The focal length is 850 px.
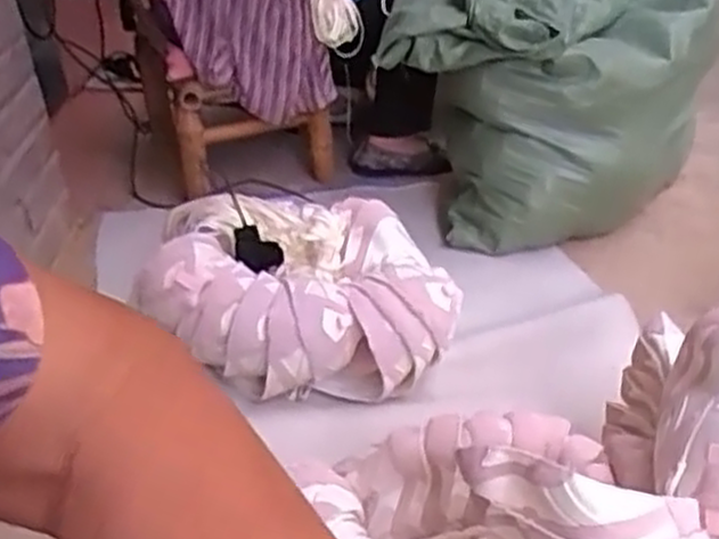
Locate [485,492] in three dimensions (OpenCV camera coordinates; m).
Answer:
(0.108, 0.190, 0.710)

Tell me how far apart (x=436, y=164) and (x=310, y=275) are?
668mm

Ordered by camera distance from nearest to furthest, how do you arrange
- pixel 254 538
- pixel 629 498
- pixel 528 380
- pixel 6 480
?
pixel 254 538 → pixel 6 480 → pixel 629 498 → pixel 528 380

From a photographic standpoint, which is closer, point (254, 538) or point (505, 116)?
point (254, 538)

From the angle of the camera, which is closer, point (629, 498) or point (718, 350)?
point (629, 498)

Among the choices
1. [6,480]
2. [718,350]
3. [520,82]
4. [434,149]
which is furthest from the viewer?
[434,149]

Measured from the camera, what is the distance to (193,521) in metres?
0.272

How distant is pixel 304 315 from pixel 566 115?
1.784 feet

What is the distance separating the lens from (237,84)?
150.7 cm

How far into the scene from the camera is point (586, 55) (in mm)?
1372

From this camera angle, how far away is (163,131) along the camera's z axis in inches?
73.48

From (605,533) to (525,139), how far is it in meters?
0.858

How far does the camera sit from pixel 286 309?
3.737 feet

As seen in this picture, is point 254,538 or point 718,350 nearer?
point 254,538

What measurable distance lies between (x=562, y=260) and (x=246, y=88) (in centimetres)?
61.6

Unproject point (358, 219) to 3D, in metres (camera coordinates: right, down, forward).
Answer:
(0.002, -0.072, 1.251)

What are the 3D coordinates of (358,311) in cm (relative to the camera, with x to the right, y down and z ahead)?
(0.2, 5.5, 110.5)

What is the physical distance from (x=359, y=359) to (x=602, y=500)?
52.2 cm

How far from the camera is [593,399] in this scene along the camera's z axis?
110.2 centimetres

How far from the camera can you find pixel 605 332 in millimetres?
1198

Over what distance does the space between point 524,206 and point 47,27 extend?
88.4 cm

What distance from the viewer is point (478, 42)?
1289mm

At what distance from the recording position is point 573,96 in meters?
1.321
